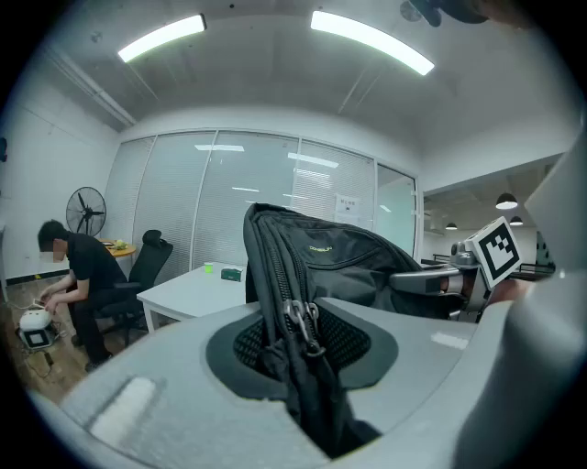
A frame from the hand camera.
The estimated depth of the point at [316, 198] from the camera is 5.2 ft.
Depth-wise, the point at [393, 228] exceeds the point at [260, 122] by 1.0 ft.
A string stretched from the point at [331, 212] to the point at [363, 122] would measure 5.3 ft.
